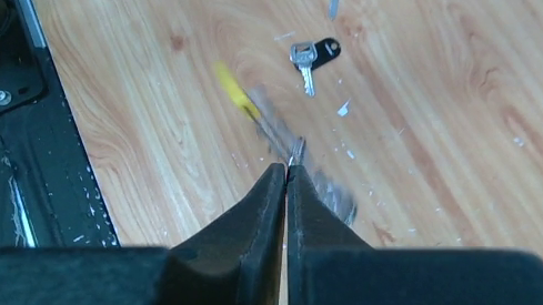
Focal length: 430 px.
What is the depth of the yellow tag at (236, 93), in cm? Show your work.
True size ≈ 6.7 cm
Edge pixels: (215, 64), (255, 119)
Apparent size = √((255 − 215)² + (119 − 64)²) = 68 px
Distance = focal length × true size / apparent size = 430 × 6.7 / 68 = 42.4 cm
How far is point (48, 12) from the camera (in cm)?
43.2
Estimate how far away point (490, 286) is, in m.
0.032
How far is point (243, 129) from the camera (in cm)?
39.4
